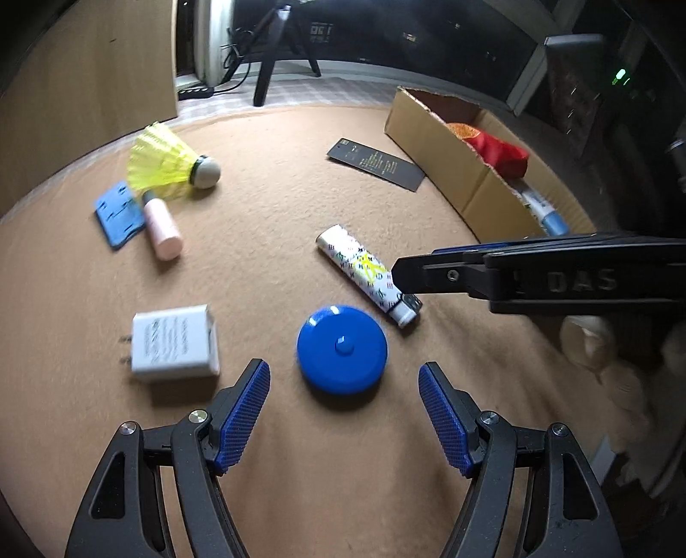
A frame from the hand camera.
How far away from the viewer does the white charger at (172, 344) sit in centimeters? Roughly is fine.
11 cm.
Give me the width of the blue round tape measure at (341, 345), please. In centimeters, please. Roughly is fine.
5 cm.
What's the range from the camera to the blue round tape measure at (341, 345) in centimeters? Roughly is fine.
14 cm.
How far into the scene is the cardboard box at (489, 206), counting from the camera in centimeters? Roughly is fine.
20 cm.
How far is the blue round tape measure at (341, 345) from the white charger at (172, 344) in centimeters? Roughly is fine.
9 cm.
